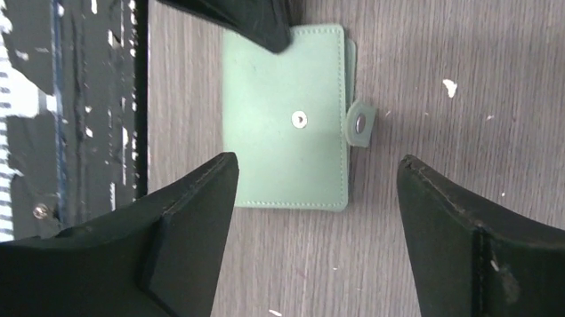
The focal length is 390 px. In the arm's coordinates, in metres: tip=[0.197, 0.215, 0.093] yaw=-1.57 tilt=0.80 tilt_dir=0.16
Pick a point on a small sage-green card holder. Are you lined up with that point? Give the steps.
Small sage-green card holder: pixel (294, 120)
Going straight down, the gripper lands at: (336, 138)
Error right in the picture ~ -0.024 m
Error up in the picture ~ 0.010 m
Picture right, in the arm's axes = (cos(yaw), sin(yaw)) = (cos(-1.57), sin(-1.57)) = (0.001, -1.000)
Picture up, in the arm's axes = (-sin(yaw), cos(yaw)) = (1.000, 0.001)
Move = error right * picture right + error up * picture up = -0.024 * (0.001, -1.000) + 0.010 * (1.000, 0.001) = (0.010, 0.024) m
Goal = tip + move = (0.197, 0.215) + (0.010, 0.024) = (0.207, 0.239) m
Distance to move = sqrt(0.010**2 + 0.024**2) = 0.026 m
Lined up (within 0.02 m)? 0.026 >= 0.02, so no
